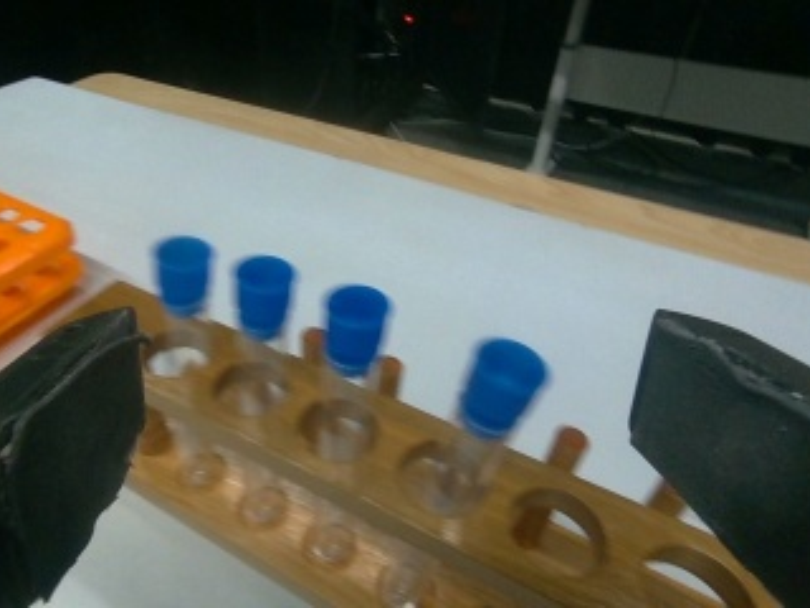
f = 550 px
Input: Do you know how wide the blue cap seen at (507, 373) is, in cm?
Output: 1.3
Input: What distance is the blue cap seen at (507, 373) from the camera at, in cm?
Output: 11.5
